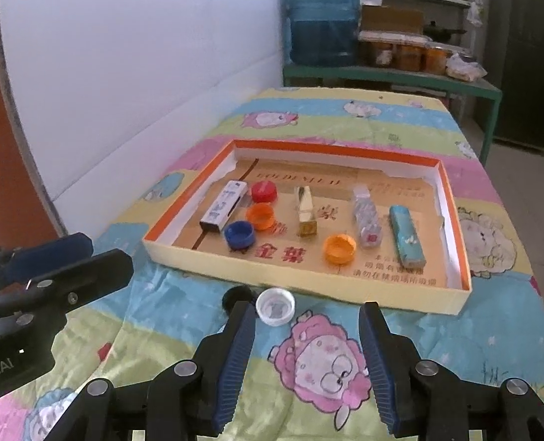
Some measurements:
Q1. At which pixel can you see an orange-rimmed cardboard tray, and how far away, in millimetres?
A1. (295, 277), 242 mm

Q2. For my depth test, please say which of pixel (106, 279) and pixel (303, 108) is the farther object.
A2. Pixel (303, 108).

Q3. More than 2000 mm between the camera and pixel (358, 60)? Reply YES or NO.
A3. NO.

